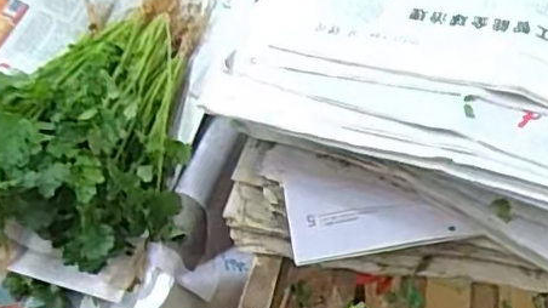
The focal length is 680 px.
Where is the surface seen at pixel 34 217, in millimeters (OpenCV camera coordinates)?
(-195, 52, 569)

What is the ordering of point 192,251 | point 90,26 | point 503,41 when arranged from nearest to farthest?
point 503,41, point 192,251, point 90,26

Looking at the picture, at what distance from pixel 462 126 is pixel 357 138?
0.076 m

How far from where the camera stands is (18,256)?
58.5 centimetres

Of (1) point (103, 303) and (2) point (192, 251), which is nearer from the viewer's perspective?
(1) point (103, 303)

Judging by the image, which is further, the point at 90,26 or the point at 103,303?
the point at 90,26

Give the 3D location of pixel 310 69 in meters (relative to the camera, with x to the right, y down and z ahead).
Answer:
(0.029, -0.066, 0.535)

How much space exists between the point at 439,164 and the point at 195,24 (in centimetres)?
37.7

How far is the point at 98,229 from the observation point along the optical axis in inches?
22.04

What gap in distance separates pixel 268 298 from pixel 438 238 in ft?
0.482

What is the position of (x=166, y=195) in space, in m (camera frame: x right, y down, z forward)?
(-0.095, 0.037, 0.615)

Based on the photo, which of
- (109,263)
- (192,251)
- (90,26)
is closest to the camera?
(109,263)

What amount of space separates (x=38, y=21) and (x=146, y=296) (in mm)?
323

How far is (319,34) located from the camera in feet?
1.808

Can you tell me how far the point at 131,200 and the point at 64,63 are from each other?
151 mm

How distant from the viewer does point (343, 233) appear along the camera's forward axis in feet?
1.785

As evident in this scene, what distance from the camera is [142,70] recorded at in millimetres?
669

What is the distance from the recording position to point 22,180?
0.529 metres

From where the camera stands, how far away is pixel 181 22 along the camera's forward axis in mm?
750

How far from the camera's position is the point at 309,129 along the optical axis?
502 millimetres

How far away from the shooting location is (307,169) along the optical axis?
57.6cm

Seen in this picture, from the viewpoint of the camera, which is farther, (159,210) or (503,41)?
(159,210)

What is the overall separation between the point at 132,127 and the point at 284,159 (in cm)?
14.5
